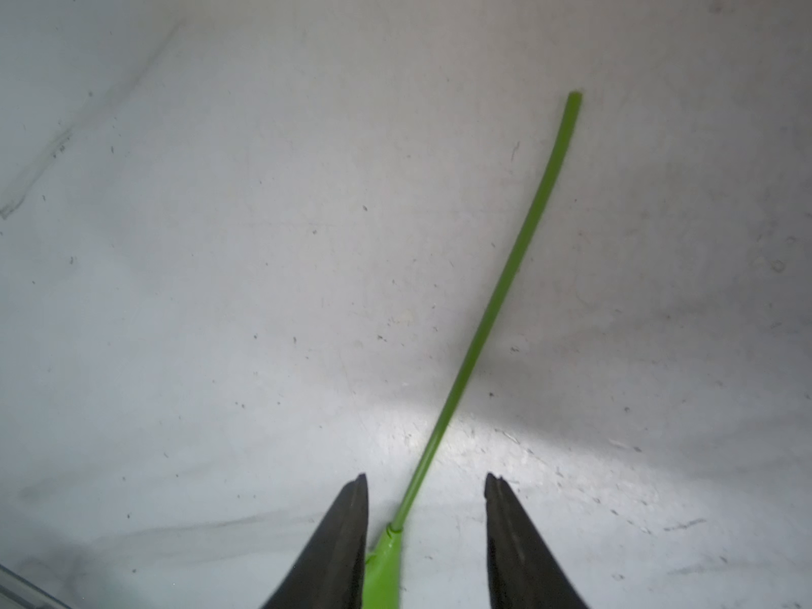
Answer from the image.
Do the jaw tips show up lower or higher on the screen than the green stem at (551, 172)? lower
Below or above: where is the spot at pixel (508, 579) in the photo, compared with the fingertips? below
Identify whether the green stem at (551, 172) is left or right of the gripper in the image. right
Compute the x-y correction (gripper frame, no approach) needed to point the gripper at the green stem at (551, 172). right: 0.046 metres / up: 0.073 metres
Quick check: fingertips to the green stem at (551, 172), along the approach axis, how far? 0.070 metres
